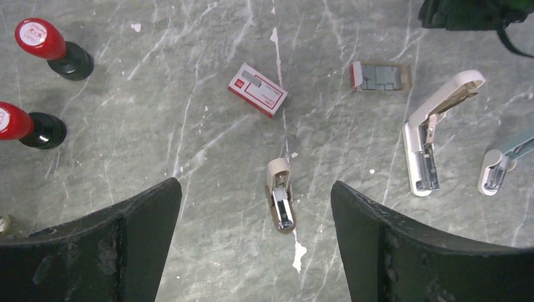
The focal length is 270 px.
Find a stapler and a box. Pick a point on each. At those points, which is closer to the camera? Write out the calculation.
Stapler: pixel (458, 89), depth ~ 28.7 cm
Box: pixel (262, 94), depth ~ 34.5 cm
Depths: 28.7 < 34.5
Closer to the camera: stapler
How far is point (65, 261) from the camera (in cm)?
6.3
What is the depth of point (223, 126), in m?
0.351
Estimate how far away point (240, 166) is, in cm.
34.9
